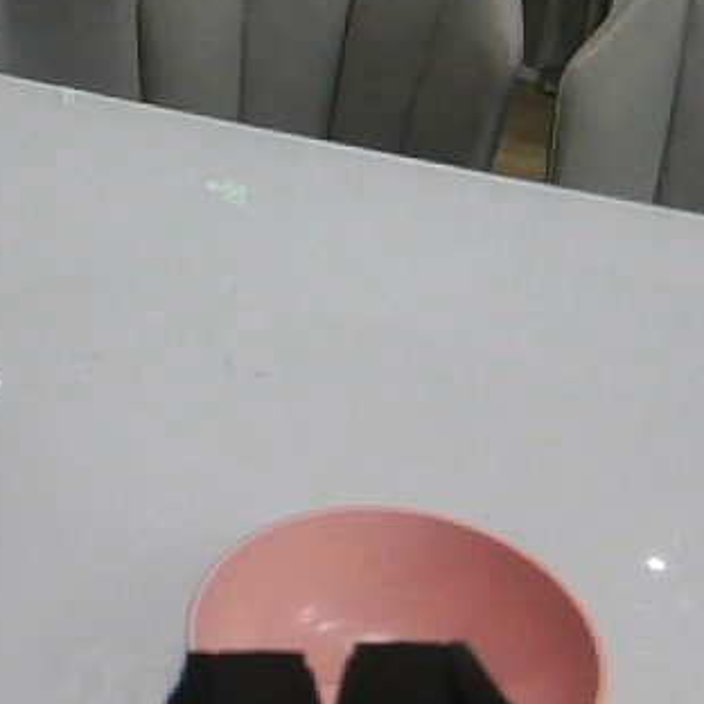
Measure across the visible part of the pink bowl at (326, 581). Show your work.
Actual size: about 13.2 cm
Edge pixels: (200, 590), (602, 652)
Apparent size = sqrt((602 - 200)^2 + (652 - 590)^2) = 407 px
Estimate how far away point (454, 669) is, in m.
0.109
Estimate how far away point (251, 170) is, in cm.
86.7
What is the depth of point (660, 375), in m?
0.633
